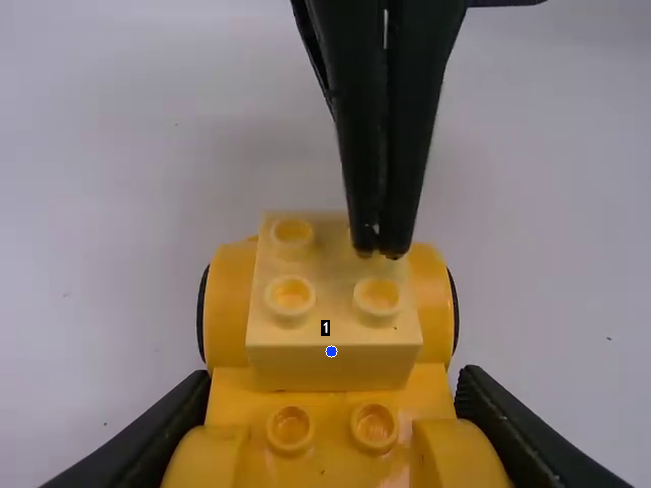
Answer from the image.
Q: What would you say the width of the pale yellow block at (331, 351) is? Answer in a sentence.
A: The pale yellow block at (331, 351) has a width of 0.030 m.
